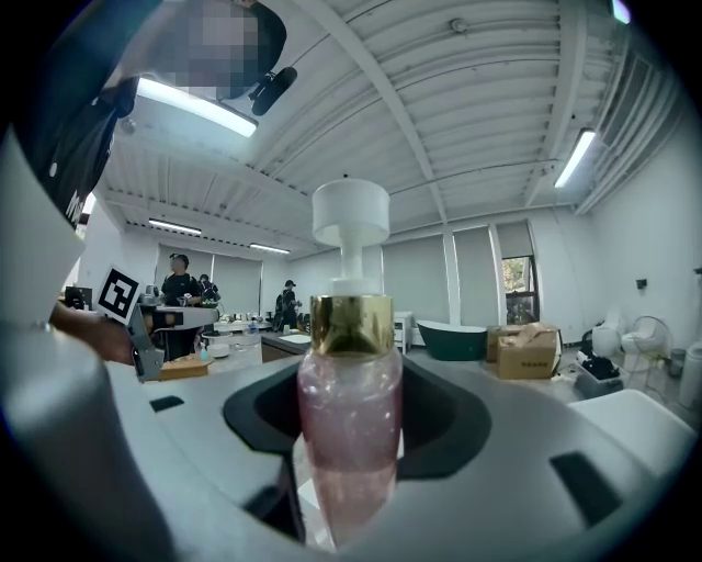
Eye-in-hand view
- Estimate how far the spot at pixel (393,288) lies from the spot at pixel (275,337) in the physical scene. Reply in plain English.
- They're about 10 ft apart.
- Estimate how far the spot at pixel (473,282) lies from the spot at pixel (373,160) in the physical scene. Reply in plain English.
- They're about 9 ft apart.
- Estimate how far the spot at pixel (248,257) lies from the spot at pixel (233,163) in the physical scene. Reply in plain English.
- They're about 14 ft apart.
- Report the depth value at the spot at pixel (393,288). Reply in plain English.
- It's roughly 13 ft from the lens.
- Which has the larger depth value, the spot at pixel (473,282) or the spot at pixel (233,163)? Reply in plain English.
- The spot at pixel (473,282) sits farther back.
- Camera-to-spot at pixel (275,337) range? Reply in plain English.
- I'd estimate 5 ft.
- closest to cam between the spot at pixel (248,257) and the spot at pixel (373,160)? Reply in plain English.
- That would be the spot at pixel (373,160).
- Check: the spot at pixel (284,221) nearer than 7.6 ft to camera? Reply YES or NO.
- NO
